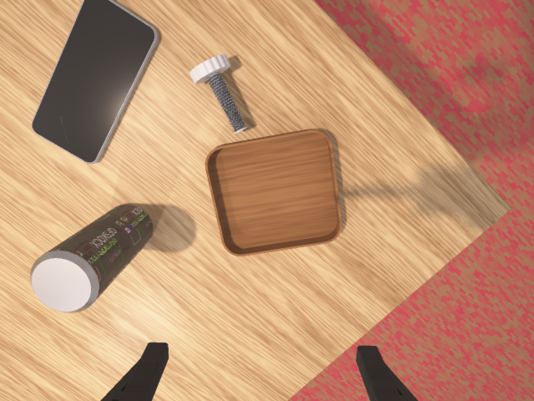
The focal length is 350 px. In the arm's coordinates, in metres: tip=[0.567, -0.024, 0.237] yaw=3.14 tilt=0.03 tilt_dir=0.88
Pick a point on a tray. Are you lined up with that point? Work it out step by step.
Tray: at (274, 192)
Where the gripper would land: (269, 194)
Gap right in the image ~ 0.005 m
Gap up in the image ~ 0.001 m
Image right, in the arm's axes = (cos(yaw), sin(yaw)) = (cos(3.14), sin(3.14)) = (-1.000, 0.002)
Image up, in the arm's axes = (-sin(yaw), cos(yaw)) = (-0.002, -1.000)
Move = gap right * image right + gap up * image up = 0.005 * (-1.000, 0.002) + 0.001 * (-0.002, -1.000) = (-0.005, -0.001) m
Target = tip + move = (0.567, -0.024) + (-0.005, -0.001) = (0.562, -0.025) m
Distance to move = sqrt((-0.005)**2 + (-0.001)**2) = 0.005 m
Lined up (within 0.02 m)? 0.005 < 0.02, so yes
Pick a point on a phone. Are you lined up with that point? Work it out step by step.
Phone: at (94, 78)
Where the gripper would land: (269, 194)
Gap right in the image ~ -0.175 m
Gap up in the image ~ 0.114 m
Image right, in the arm's axes = (cos(yaw), sin(yaw)) = (cos(3.14), sin(3.14)) = (-1.000, 0.002)
Image up, in the arm's axes = (-sin(yaw), cos(yaw)) = (-0.002, -1.000)
Move = gap right * image right + gap up * image up = -0.175 * (-1.000, 0.002) + 0.114 * (-0.002, -1.000) = (0.175, -0.114) m
Target = tip + move = (0.567, -0.024) + (0.175, -0.114) = (0.742, -0.138) m
Distance to move = sqrt(0.175**2 + (-0.114)**2) = 0.209 m
Lined up (within 0.02 m)? 0.209 >= 0.02, so no
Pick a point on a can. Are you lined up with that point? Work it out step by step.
Can: at (90, 259)
Where the gripper would land: (269, 194)
Gap right in the image ~ -0.136 m
Gap up in the image ~ -0.024 m
Image right, in the arm's axes = (cos(yaw), sin(yaw)) = (cos(3.14), sin(3.14)) = (-1.000, 0.002)
Image up, in the arm's axes = (-sin(yaw), cos(yaw)) = (-0.002, -1.000)
Move = gap right * image right + gap up * image up = -0.136 * (-1.000, 0.002) + (-0.024) * (-0.002, -1.000) = (0.136, 0.024) m
Target = tip + move = (0.567, -0.024) + (0.136, 0.024) = (0.703, 0.000) m
Distance to move = sqrt(0.136**2 + 0.024**2) = 0.138 m
Lined up (within 0.02 m)? 0.138 >= 0.02, so no
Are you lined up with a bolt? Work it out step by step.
Bolt: at (216, 82)
Where the gripper would land: (269, 194)
Gap right in the image ~ -0.052 m
Gap up in the image ~ 0.112 m
Image right, in the arm's axes = (cos(yaw), sin(yaw)) = (cos(3.14), sin(3.14)) = (-1.000, 0.002)
Image up, in the arm's axes = (-sin(yaw), cos(yaw)) = (-0.002, -1.000)
Move = gap right * image right + gap up * image up = -0.052 * (-1.000, 0.002) + 0.112 * (-0.002, -1.000) = (0.052, -0.112) m
Target = tip + move = (0.567, -0.024) + (0.052, -0.112) = (0.619, -0.136) m
Distance to move = sqrt(0.052**2 + (-0.112)**2) = 0.123 m
Lined up (within 0.02 m)? 0.123 >= 0.02, so no
